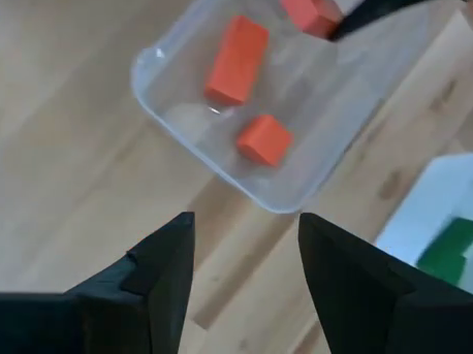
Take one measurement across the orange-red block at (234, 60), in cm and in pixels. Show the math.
Real size ≈ 3.3 cm
Edge pixels: (218, 55), (259, 69)
Size in pixels = √((259 − 218)² + (69 − 55)²) = 43 px
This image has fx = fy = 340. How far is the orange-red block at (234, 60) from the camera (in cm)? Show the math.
Depth = focal length × real size ÷ size in pixels = 340 × 3.3 ÷ 43 = 26.1 cm
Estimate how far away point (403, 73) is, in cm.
34.1
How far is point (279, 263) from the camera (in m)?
0.310
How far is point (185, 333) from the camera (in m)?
0.286
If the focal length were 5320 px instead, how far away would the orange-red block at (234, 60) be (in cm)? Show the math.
Depth = focal length × real size ÷ size in pixels = 5320 × 3.3 ÷ 43 = 408.3 cm
